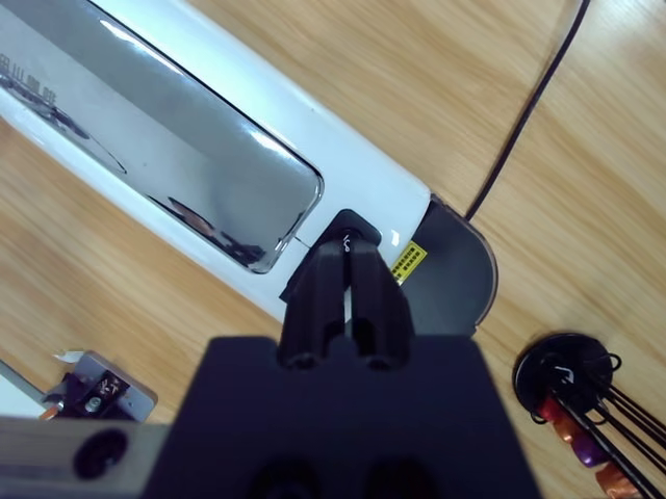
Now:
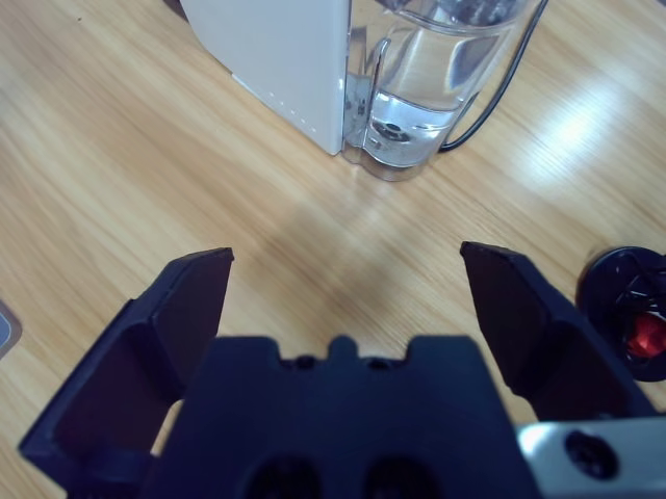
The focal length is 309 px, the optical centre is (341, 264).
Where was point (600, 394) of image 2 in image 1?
on the gripper
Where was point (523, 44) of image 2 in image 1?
[511, 142]
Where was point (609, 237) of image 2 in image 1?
[552, 323]
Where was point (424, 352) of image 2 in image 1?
on the gripper
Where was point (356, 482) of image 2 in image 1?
on the gripper
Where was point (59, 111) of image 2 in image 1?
[120, 249]
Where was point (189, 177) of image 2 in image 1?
[231, 297]
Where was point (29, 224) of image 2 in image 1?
[135, 334]
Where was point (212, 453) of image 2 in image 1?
on the gripper
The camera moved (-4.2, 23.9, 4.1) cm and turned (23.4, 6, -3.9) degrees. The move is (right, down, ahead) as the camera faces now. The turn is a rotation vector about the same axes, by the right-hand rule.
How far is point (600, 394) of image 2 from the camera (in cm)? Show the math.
In image 1: it moves with the camera, so can't triangulate
Estimated depth ~ 6.5 cm
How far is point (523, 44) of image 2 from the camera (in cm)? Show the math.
In image 1: (511, 142)
Lens distortion: small
Without the rotation = (511, 142) rotated by (-23.4, -6, 3.9) degrees = (465, 286)
Shift in y = 286 - 44 = 242 px
Pixels from centre = 286 - 264 = 22 px
Depth = (focal length * move down - pixels from centre * move ahead) / shift = (309 * 23.9 - 22 * 4.1) / 242 = (7385.1 - 90.2) / 242 = 7294.9 / 242 = 30.1 cm
